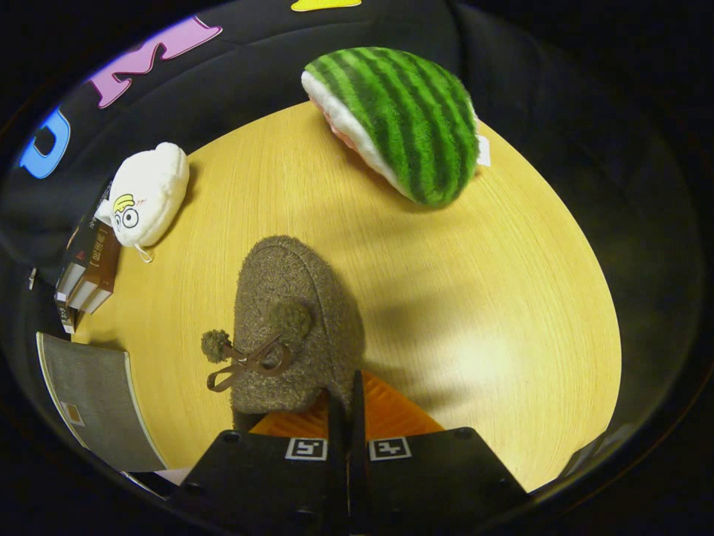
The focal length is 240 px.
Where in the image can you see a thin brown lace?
[250,365]

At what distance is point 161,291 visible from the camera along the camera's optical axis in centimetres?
24.8

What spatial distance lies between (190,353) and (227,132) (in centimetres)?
55.6

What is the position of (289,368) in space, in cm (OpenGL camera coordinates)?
(-3.3, -5.7, -10.8)

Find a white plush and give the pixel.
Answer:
[146,195]

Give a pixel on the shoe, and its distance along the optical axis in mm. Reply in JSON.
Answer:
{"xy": [294, 327], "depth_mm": 121}

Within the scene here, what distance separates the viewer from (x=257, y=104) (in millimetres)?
408

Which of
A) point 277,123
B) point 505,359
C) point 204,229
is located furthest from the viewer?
point 277,123

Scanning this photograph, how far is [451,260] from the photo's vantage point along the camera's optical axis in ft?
0.618

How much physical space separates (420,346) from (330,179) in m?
0.211

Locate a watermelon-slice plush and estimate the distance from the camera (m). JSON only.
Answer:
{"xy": [399, 123], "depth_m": 0.149}

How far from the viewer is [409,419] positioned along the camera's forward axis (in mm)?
83

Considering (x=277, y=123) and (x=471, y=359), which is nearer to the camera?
(x=471, y=359)

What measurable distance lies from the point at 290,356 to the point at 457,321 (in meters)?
0.122

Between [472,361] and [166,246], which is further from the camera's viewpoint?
[166,246]

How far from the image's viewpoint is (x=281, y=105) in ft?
1.387

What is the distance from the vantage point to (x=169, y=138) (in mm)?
388

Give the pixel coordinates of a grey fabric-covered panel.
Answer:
(93, 402)

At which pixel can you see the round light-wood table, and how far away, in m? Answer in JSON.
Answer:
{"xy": [462, 298], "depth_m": 0.174}

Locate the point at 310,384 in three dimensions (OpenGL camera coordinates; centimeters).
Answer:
(-2.2, -6.5, -10.5)

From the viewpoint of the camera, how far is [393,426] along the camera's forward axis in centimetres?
7.9

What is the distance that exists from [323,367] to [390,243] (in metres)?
0.131

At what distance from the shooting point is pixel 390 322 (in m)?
0.178
